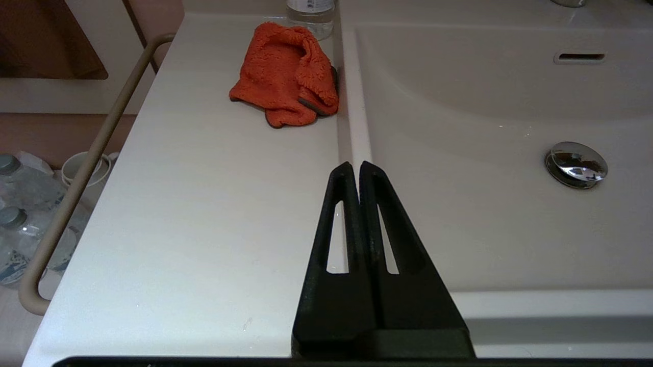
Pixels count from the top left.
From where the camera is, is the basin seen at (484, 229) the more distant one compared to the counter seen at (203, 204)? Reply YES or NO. YES
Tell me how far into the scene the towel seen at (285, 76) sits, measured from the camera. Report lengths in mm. 358 mm
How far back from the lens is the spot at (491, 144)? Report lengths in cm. 43.7 cm
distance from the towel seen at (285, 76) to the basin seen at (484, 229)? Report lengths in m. 0.269 m
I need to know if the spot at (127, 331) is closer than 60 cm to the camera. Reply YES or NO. YES
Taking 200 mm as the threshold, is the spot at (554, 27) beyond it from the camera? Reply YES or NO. YES
